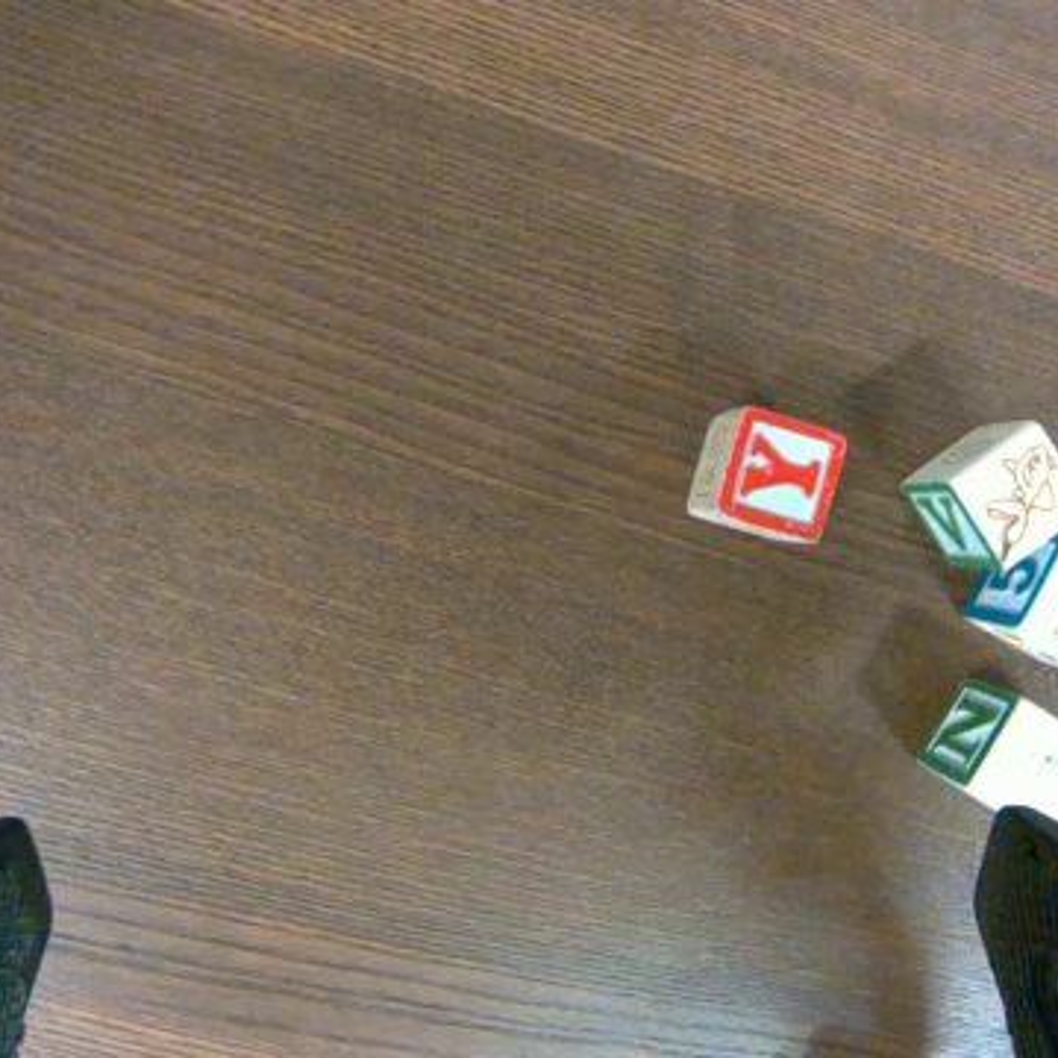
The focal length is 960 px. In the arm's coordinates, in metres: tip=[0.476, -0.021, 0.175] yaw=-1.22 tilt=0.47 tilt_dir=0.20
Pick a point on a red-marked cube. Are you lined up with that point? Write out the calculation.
Red-marked cube: at (768, 471)
Where the gripper would land: (466, 654)
Error right in the image ≈ 0.078 m
Error up in the image ≈ 0.052 m
Image right, in the arm's axes = (cos(yaw), sin(yaw)) = (cos(-1.22), sin(-1.22)) = (0.344, -0.939)
Image up, in the arm's axes = (-sin(yaw), cos(yaw)) = (0.939, 0.344)
Move = error right * image right + error up * image up = 0.078 * (0.344, -0.939) + 0.052 * (0.939, 0.344) = (0.076, -0.055) m
Goal = tip + move = (0.476, -0.021) + (0.076, -0.055) = (0.552, -0.076) m
Length of the move = sqrt(0.076^2 + (-0.055)^2) = 0.094 m
Lined up (within 0.02 m)? 0.094 >= 0.02, so no
